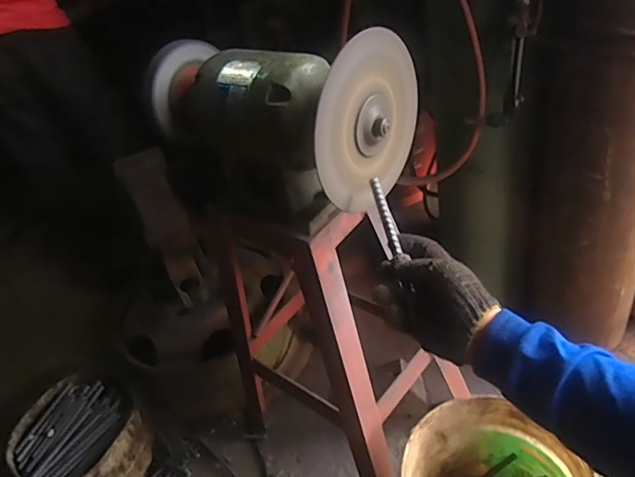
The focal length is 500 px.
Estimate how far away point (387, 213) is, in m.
0.602
